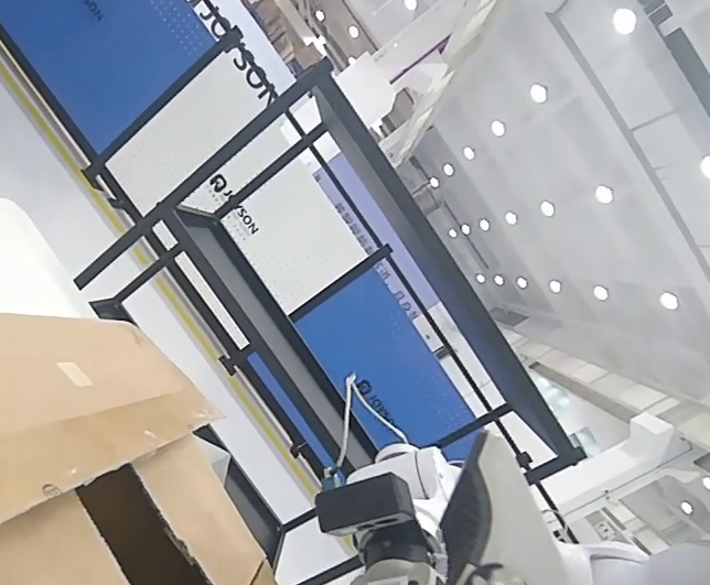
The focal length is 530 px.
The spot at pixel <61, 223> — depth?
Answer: Around 2.35 m
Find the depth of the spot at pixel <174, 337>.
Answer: Around 2.83 m
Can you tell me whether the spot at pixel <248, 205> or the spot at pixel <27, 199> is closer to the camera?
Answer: The spot at pixel <27, 199>
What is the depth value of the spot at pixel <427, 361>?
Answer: Around 3.08 m
